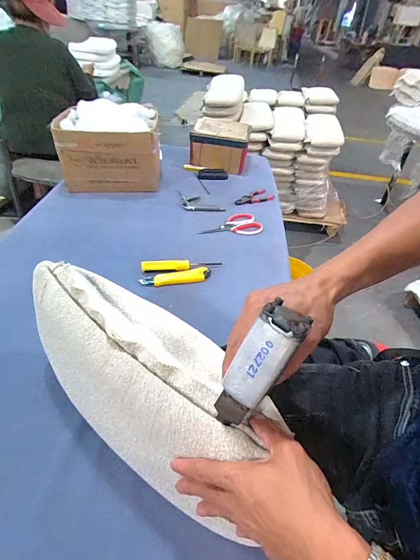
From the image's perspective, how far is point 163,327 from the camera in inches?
16.46

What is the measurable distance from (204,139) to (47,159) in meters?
1.25

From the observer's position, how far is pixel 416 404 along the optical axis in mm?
362

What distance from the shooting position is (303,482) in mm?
244

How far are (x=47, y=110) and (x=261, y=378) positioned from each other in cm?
236.7

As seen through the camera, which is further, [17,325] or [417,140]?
[417,140]

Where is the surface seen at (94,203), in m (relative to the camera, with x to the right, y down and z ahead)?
(-0.374, -0.246, 1.000)

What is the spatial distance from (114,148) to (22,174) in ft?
4.03

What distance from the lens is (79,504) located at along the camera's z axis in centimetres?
42.2

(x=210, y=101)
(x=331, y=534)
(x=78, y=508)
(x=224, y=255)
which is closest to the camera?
(x=331, y=534)

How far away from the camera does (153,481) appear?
0.40 metres

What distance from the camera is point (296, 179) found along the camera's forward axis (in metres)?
2.13

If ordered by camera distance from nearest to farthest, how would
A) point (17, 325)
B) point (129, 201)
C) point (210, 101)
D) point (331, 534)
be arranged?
1. point (331, 534)
2. point (17, 325)
3. point (129, 201)
4. point (210, 101)

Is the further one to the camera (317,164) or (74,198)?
(317,164)

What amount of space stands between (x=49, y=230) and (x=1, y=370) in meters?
0.43

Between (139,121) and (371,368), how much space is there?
102.6 centimetres

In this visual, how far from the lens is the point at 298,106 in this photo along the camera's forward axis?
2.21 m

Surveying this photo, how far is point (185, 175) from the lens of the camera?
1.19m

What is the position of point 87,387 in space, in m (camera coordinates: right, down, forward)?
(-0.160, 0.140, 0.404)

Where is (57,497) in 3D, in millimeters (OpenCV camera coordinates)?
(-211, 301, 428)

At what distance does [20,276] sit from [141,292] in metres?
0.27

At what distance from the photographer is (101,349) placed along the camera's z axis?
1.166 ft
